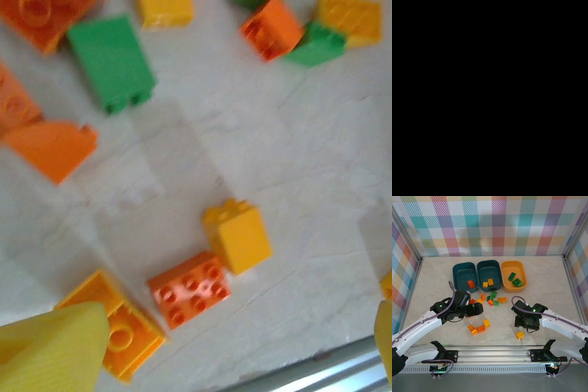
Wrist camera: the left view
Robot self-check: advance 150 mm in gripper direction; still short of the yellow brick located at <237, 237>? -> no
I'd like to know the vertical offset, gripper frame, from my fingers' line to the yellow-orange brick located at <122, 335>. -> 71 mm down
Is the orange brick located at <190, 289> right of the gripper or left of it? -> left
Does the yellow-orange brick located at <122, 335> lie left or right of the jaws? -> left
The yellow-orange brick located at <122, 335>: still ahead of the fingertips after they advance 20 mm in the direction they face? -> yes
